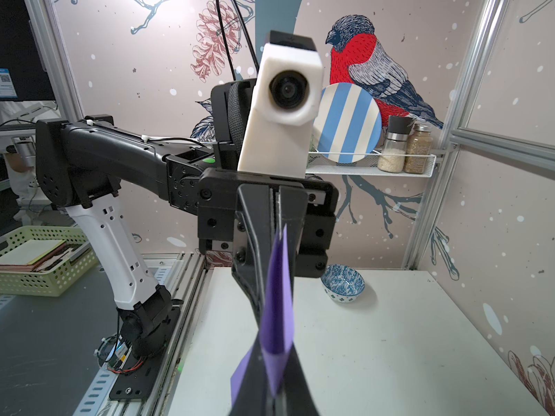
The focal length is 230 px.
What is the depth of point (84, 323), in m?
0.56
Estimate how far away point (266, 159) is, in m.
0.16
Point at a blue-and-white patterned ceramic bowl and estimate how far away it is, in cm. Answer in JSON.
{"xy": [343, 282], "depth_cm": 69.1}
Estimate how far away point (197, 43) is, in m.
0.57
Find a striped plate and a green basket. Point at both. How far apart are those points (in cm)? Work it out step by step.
Striped plate: at (348, 122), depth ~ 62.4 cm
Green basket: at (22, 280), depth ~ 61.4 cm
Difference across the image ~ 94.7 cm
Depth difference = 62.4 - 61.4 = 1.0 cm
Straight-line distance = sqrt(difference across the image**2 + depth difference**2) = sqrt(94.7**2 + 1.0**2) = 94.7 cm
